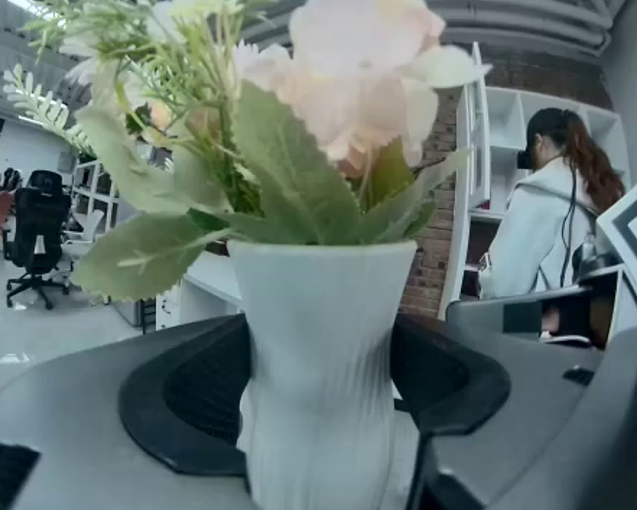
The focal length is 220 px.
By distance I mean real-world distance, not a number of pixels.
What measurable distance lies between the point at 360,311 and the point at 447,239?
51.27 inches

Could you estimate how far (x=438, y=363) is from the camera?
0.061 m

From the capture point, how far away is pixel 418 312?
1.226 meters

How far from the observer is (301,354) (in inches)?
2.81

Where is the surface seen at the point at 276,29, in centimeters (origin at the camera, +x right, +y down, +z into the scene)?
(-31.1, -164.9, 107.3)

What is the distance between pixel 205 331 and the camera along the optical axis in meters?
0.066

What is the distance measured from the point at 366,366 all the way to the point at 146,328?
7.117 ft

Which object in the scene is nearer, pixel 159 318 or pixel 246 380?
pixel 246 380

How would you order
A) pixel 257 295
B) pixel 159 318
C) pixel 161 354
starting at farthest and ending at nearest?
pixel 159 318, pixel 257 295, pixel 161 354

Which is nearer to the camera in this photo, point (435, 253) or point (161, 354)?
point (161, 354)

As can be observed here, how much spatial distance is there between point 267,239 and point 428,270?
131.4 centimetres

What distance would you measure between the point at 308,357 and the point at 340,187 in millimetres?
55

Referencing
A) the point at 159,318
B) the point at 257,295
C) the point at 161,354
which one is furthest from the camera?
the point at 159,318

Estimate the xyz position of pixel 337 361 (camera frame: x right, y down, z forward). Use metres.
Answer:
(0.006, 0.036, 0.072)

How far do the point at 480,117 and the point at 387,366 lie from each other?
909mm

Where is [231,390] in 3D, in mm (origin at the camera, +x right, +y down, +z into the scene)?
(-31, 51, 74)

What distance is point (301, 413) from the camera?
7.8cm

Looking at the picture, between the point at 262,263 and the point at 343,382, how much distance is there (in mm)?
50

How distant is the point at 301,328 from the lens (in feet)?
0.223

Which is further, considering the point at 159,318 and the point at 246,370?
the point at 159,318

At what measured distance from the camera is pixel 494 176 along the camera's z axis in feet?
3.085

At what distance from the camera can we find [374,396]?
3.13 inches

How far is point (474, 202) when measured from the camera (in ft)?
2.501
